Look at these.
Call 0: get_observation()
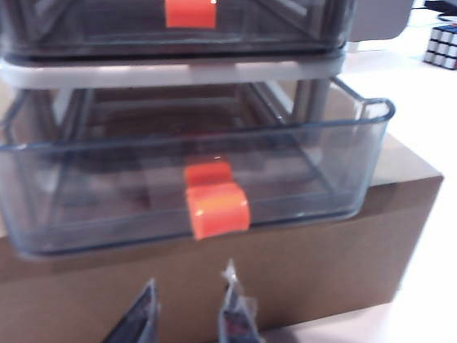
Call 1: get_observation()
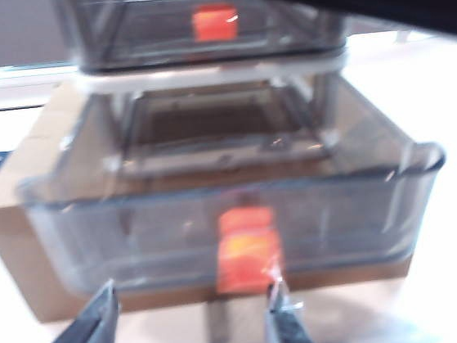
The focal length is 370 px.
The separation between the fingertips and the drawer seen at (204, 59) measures 0.111m.
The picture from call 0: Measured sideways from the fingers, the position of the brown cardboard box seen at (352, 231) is 0.068m to the right.
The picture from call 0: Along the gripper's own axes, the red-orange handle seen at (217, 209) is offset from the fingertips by 0.006m to the right, 0.007m up and 0.027m forward.
